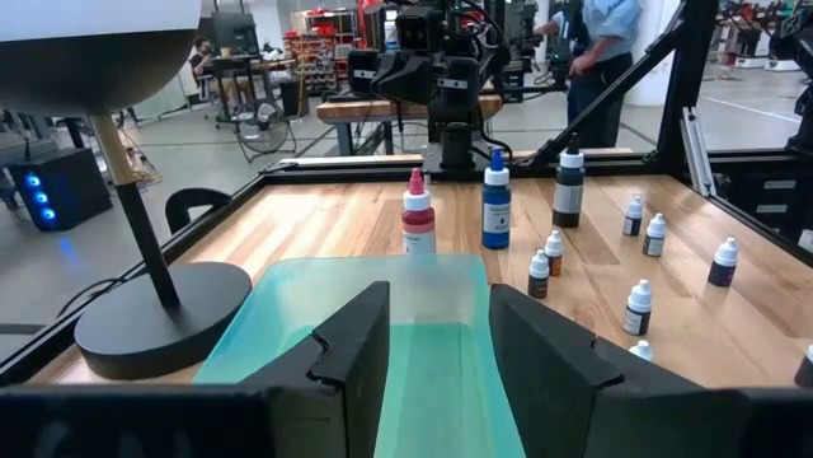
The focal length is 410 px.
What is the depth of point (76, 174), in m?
3.229
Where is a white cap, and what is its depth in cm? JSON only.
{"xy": [639, 303], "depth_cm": 33.6}
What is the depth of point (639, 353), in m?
0.272
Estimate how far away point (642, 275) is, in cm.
42.8
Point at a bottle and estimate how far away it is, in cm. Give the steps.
Position in the image: (496, 188)
Endpoints: (496, 149), (496, 248)
Span in the image = 248 - 149 = 99 px
Physical span: about 11.9 cm
Depth = focal length * physical span / span in the image = 410 * 11.9 / 99 = 49.3 cm
